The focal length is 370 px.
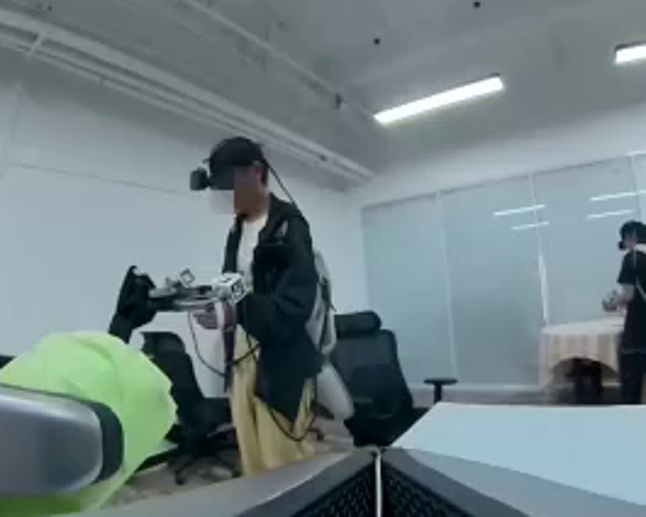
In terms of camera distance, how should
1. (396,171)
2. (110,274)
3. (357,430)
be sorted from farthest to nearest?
(396,171) → (110,274) → (357,430)

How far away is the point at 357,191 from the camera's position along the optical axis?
180.72 inches

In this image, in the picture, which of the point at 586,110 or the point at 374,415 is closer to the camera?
the point at 374,415

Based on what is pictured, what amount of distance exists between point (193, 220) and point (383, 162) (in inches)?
94.52

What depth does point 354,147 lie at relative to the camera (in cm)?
448.5

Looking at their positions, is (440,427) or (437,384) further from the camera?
(437,384)

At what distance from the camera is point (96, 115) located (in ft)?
8.270

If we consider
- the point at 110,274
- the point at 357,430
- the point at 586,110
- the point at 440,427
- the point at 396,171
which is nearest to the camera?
the point at 440,427

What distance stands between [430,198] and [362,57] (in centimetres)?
169.3

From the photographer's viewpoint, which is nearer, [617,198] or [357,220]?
[617,198]

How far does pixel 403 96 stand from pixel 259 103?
164.7 centimetres

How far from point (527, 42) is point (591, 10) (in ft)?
2.233

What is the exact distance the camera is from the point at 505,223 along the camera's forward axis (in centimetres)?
348.4

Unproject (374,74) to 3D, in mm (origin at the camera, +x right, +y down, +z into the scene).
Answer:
(476, -1879, 3514)

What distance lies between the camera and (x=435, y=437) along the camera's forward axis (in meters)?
0.955

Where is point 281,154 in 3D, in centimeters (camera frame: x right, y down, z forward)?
(-44.5, -107.5, 381.4)

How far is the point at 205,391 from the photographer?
9.319 feet

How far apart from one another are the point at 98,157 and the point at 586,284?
168.56 inches

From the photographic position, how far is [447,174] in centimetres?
390.0

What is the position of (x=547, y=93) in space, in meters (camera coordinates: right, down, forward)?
(2.284, -1.762, 3.222)

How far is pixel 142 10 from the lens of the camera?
8.010 ft

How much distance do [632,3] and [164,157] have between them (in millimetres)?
4201

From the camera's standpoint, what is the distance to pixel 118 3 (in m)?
2.330
